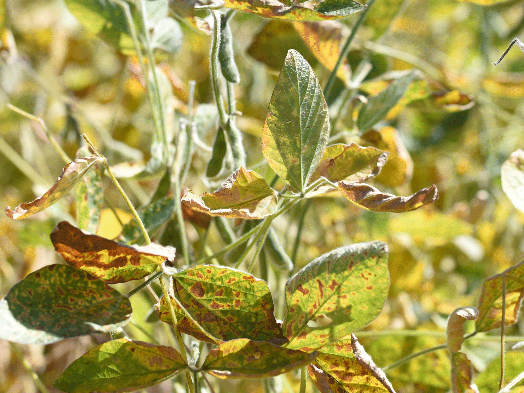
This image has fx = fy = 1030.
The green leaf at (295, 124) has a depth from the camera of 0.58 m.
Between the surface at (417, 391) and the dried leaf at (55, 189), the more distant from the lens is the surface at (417, 391).
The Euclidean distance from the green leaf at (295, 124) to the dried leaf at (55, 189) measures 0.14 m.
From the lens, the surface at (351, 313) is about 0.56 m away.
